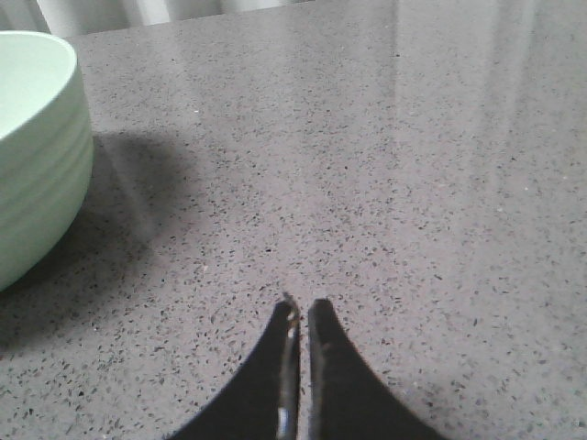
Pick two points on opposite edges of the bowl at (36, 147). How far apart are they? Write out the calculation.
Physical size ≈ 12.6 cm
Opposite edges: (46, 34), (46, 254)
Size in pixels = 254 - 34 = 220 px
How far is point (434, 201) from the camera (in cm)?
26.6
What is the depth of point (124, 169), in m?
0.33
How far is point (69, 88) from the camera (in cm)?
21.3
